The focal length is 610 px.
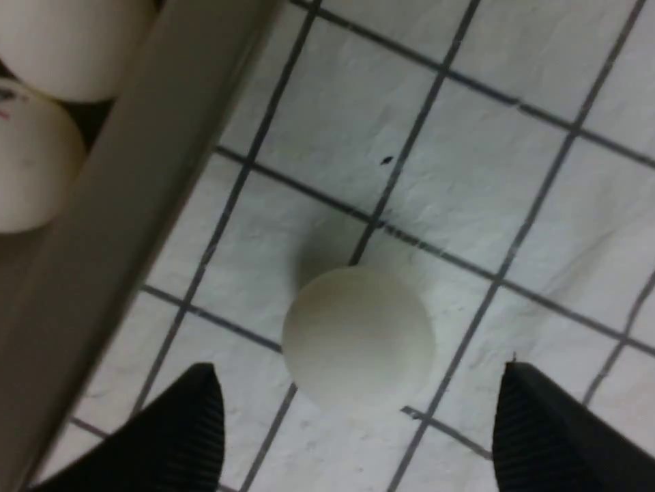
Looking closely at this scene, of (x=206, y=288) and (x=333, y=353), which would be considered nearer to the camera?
(x=333, y=353)

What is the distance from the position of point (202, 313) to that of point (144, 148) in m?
0.100

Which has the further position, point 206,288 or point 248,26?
point 206,288

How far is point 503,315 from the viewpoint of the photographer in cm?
17.7

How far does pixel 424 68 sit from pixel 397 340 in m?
0.077

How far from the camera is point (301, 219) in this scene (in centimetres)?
17.8

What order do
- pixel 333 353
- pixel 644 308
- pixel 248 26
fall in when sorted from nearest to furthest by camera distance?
pixel 248 26, pixel 333 353, pixel 644 308

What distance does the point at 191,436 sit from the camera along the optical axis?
0.098m

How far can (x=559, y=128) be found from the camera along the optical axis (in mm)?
170

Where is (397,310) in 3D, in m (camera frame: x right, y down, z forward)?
(0.017, 0.016, 0.150)

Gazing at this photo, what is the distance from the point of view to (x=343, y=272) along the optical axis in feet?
0.520

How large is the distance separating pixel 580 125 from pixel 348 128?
6.4cm

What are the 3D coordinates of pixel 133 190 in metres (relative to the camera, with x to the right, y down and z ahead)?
(-0.028, -0.008, 0.089)

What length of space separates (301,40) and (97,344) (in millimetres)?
111

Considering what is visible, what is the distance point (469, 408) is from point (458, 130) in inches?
3.18

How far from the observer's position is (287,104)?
0.175 metres

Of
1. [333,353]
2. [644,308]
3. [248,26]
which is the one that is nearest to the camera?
[248,26]

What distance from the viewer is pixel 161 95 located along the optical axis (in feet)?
0.288

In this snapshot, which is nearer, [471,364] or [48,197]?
[48,197]

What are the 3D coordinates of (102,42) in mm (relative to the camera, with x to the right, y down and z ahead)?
(-52, -47, 146)

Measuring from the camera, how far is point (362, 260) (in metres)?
0.178

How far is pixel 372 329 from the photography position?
0.480ft

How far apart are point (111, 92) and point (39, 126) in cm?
1.9
